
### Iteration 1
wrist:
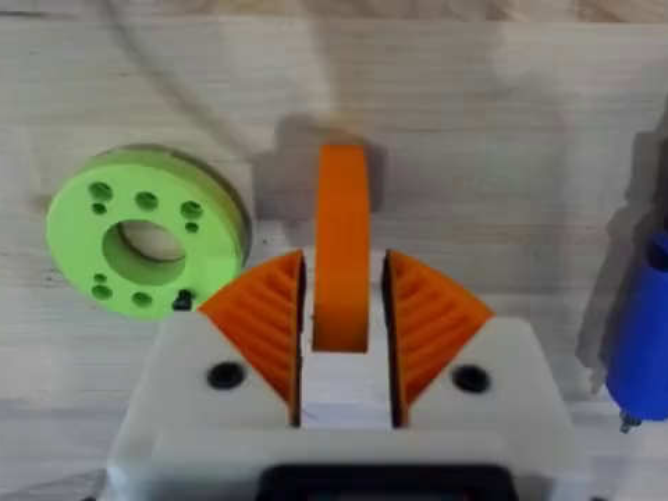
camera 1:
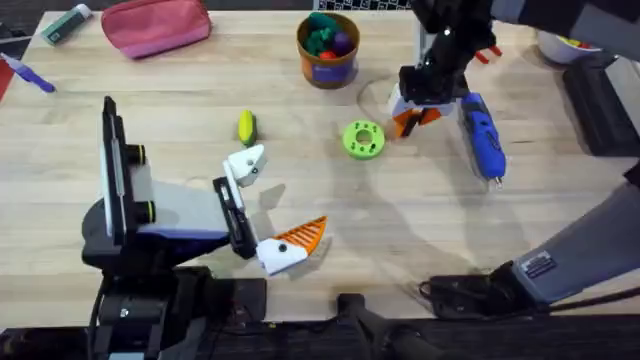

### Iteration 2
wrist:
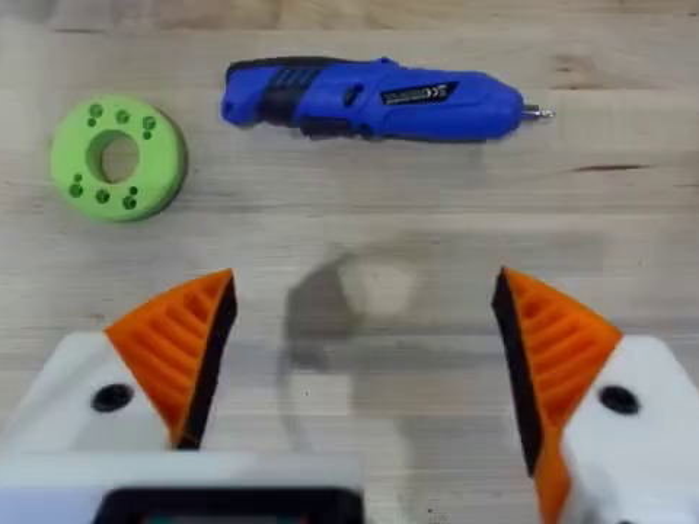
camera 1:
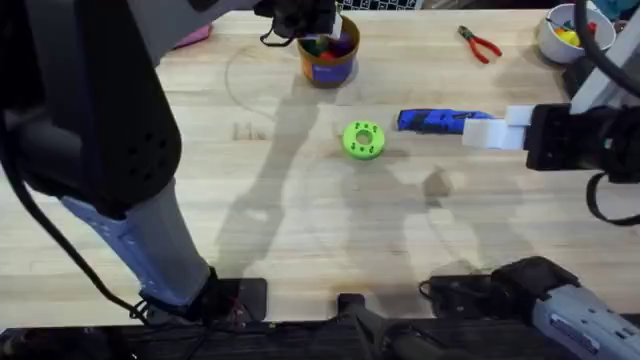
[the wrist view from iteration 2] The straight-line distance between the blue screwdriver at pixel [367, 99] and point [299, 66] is 0.053 m.
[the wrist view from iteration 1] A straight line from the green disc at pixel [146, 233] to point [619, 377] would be 0.254 m long.
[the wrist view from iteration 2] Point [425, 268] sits 0.388 m from the camera.
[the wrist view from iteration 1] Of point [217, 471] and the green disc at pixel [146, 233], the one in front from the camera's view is point [217, 471].
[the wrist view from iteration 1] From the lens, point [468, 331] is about 0.138 m away.
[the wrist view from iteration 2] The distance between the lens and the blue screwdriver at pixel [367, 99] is 0.350 m.
